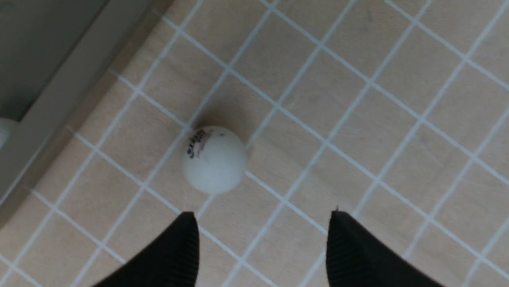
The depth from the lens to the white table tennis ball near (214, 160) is 19.7 centimeters.
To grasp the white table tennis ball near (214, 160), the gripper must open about 3.6 centimeters.
